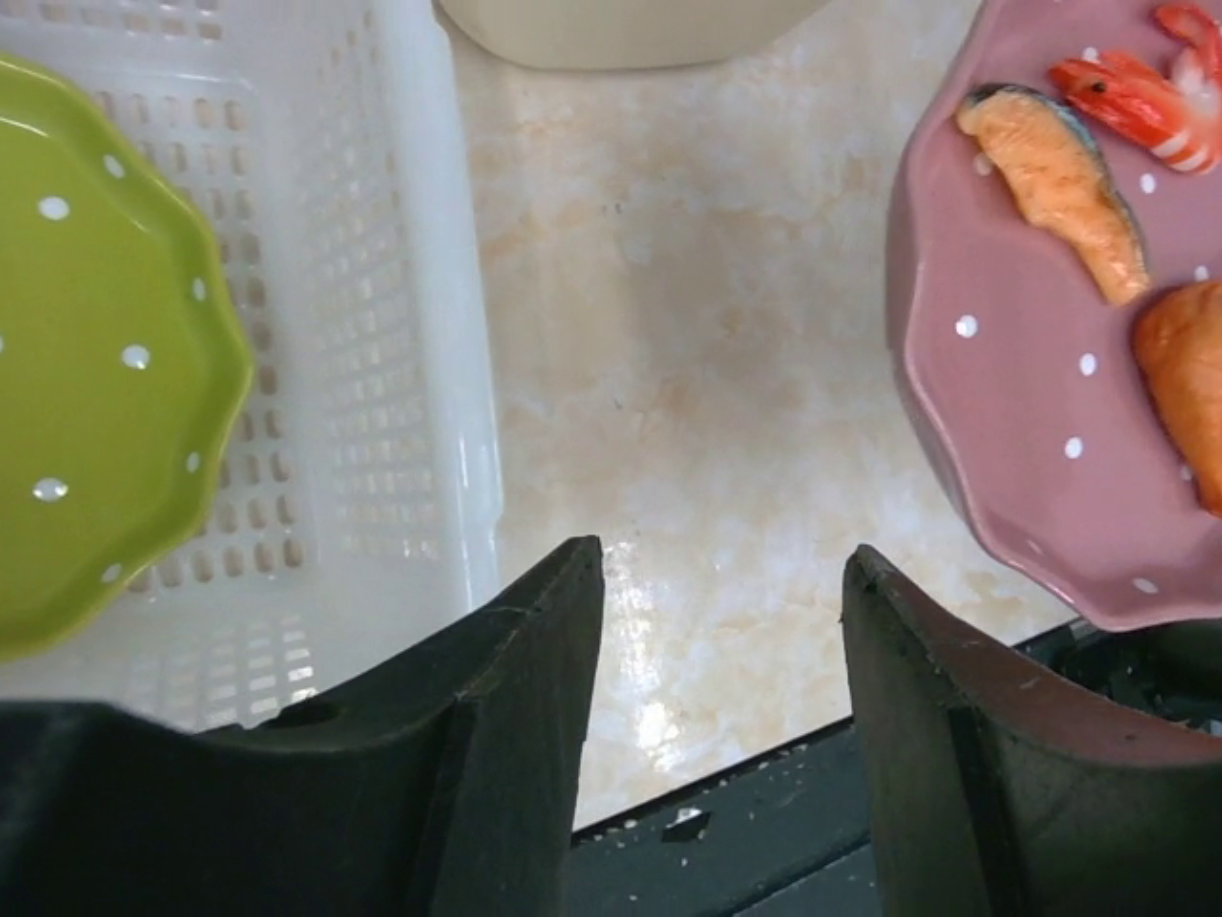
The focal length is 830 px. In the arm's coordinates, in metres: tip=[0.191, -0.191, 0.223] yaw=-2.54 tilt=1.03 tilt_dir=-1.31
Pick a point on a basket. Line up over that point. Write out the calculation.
Basket: at (428, 344)
Spot straight below the gripper: (462, 537)
Offset right in the picture ≈ -0.032 m
Offset up in the picture ≈ 0.057 m
Picture right, in the arm's axes = (cos(yaw), sin(yaw)) = (cos(-2.54), sin(-2.54)) = (-0.824, -0.566)
Picture up, in the arm's axes = (-sin(yaw), cos(yaw)) = (0.566, -0.824)
Move = offset right × picture right + offset up × picture up = -0.032 × (-0.824, -0.566) + 0.057 × (0.566, -0.824) = (0.059, -0.029) m
New position = tip + move = (0.191, -0.191) + (0.059, -0.029) = (0.250, -0.220) m
Distance to move = √(0.059² + (-0.029)²) = 0.066 m
Lined up to begin with (within 0.02 m)? 0.066 ≥ 0.02, so no
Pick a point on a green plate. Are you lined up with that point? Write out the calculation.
Green plate: at (46, 363)
Spot straight below the gripper: (462, 537)
Offset right in the picture ≈ -0.134 m
Offset up in the picture ≈ 0.056 m
Picture right, in the arm's axes = (cos(yaw), sin(yaw)) = (cos(-2.54), sin(-2.54)) = (-0.824, -0.566)
Picture up, in the arm's axes = (-sin(yaw), cos(yaw)) = (0.566, -0.824)
Move = offset right × picture right + offset up × picture up = -0.134 × (-0.824, -0.566) + 0.056 × (0.566, -0.824) = (0.142, 0.030) m
New position = tip + move = (0.191, -0.191) + (0.142, 0.030) = (0.333, -0.161) m
Distance to move = √(0.142² + 0.030²) = 0.145 m
Lined up (within 0.02 m)? 0.145 ≥ 0.02, so no
